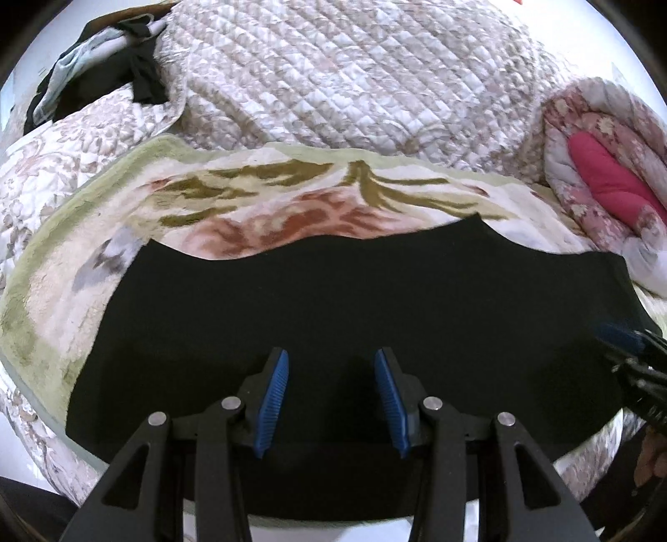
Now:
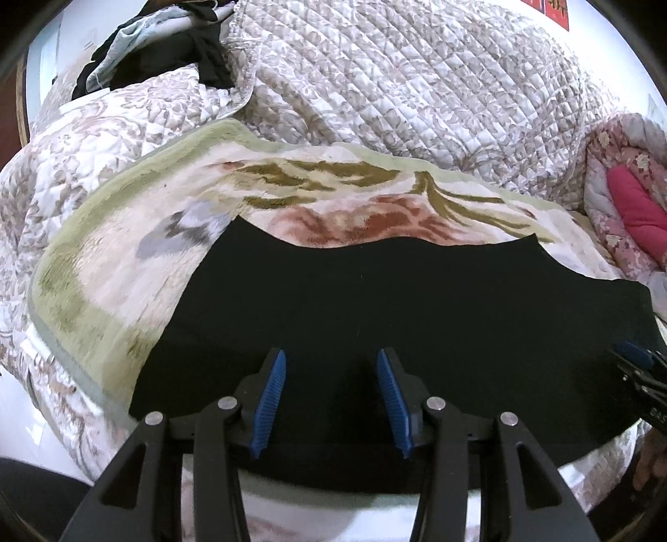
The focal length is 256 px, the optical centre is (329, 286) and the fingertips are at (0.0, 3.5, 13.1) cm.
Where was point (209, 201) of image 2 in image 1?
[130, 226]
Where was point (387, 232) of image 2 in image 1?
[300, 233]
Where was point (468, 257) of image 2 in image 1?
[398, 248]
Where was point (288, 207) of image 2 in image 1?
[205, 220]
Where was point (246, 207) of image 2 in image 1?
[160, 228]
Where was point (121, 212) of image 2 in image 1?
[60, 248]
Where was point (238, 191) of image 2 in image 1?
[156, 212]
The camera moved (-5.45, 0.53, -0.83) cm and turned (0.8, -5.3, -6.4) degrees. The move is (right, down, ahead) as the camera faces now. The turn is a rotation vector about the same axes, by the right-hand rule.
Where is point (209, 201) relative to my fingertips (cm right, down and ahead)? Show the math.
In image 1: (130, 226)
Lens distortion: too large to triangulate
Estimated depth ≈ 21.4 cm
Right of the camera ≈ -11.4 cm
Down from the camera ≈ -8.1 cm
From the fingertips = (right, down, depth) − fingertips = (-11.4, -8.1, 21.4) − (0.0, 3.5, 13.1) = (-11.4, -11.6, 8.3) cm
Between the fingers? no
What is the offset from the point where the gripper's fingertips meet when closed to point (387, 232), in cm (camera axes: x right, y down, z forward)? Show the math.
In image 1: (300, 233)
Lens distortion: small
With the camera's turn undone = (300, 233) rotated by (-0.8, 5.3, 6.4) degrees = (330, 235)
Shift in x = 330 − 387 = -57 px
Pixels from centre = 330 − 329 = 1 px
Depth = (focal length × move right − pixels from centre × move ahead) / shift = (256 × (-5.45) − 1 × (-0.83)) / (-57) = (-1395.2 − (-0.83)) / (-57) = -1394.37 / (-57) = 24.5 cm
Right of the camera ≈ 5.8 cm
Down from the camera ≈ -5.3 cm
From the fingertips = (right, down, depth) − fingertips = (5.8, -5.3, 24.5) − (0.0, 3.5, 13.1) = (5.8, -8.8, 11.4) cm
Between the fingers? no
